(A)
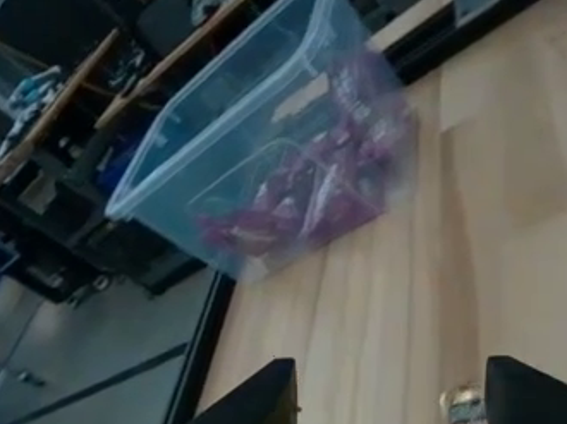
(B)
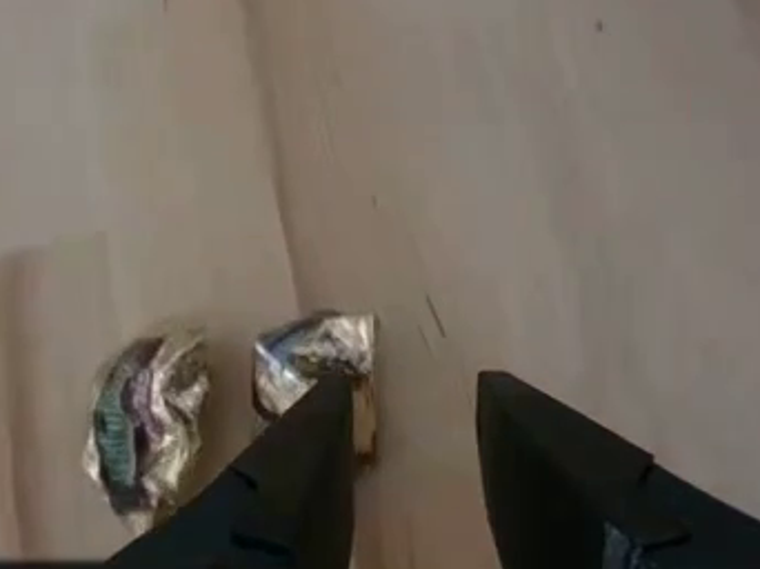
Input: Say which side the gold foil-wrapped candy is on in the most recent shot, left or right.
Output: left
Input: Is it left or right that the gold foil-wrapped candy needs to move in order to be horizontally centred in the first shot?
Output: left
